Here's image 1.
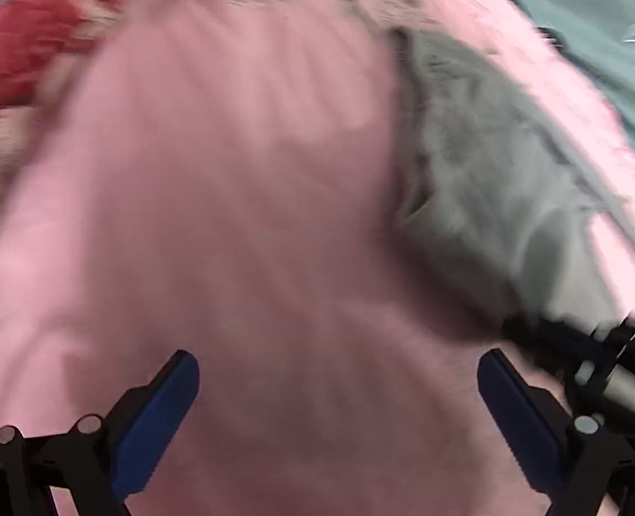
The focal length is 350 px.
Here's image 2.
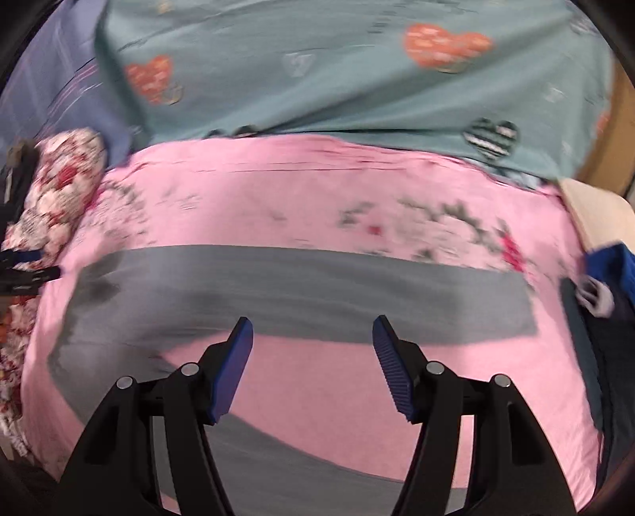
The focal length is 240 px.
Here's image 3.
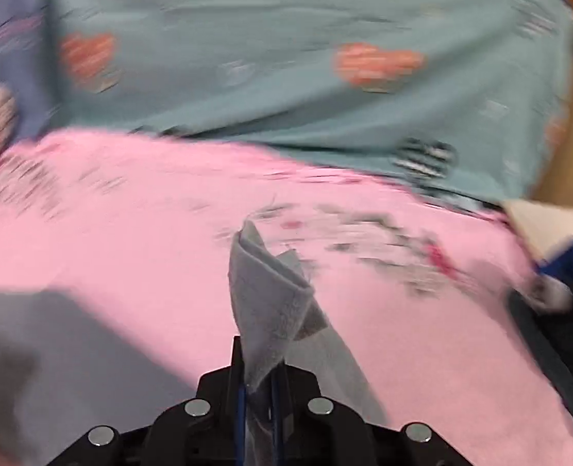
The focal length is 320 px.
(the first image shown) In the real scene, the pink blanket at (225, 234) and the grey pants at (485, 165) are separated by 7.5 inches, point to point.
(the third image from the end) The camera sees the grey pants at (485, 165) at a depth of 9.0 inches.
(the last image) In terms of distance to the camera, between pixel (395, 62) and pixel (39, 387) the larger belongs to pixel (395, 62).
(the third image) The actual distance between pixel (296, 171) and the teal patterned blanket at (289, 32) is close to 10.8 inches.
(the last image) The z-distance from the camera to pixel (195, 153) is 22.4 inches.
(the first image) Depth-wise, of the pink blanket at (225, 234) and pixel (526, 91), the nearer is the pink blanket at (225, 234).
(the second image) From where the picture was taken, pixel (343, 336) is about 10.1 inches away.
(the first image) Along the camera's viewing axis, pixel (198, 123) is 6.1 inches out.
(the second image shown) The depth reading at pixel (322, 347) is 9.8 inches.
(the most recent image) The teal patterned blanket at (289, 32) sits 20.0 inches from the camera.
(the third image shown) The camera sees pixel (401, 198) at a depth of 23.5 inches.
